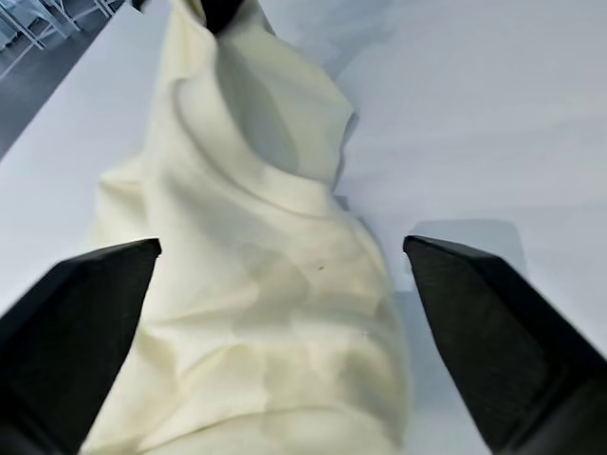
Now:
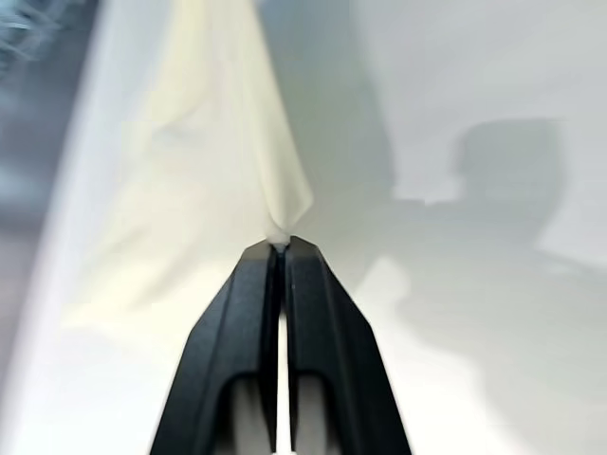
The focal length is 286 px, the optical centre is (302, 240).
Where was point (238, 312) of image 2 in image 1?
moved
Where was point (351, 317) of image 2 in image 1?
on the gripper
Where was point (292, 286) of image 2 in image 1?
on the gripper
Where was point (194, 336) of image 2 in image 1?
on the gripper
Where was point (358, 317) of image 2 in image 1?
on the gripper
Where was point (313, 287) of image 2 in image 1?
on the gripper
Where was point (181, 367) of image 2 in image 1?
on the gripper
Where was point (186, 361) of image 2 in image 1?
on the gripper
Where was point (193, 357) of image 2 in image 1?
on the gripper
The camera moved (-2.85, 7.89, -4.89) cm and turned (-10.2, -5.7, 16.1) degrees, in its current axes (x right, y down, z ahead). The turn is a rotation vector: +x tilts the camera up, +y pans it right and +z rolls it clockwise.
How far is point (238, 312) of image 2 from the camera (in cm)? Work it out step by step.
In image 1: it moved, so can't triangulate
Depth: about 6.3 cm
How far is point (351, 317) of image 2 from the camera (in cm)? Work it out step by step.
In image 1: it moves with the camera, so can't triangulate
Depth: about 6.3 cm
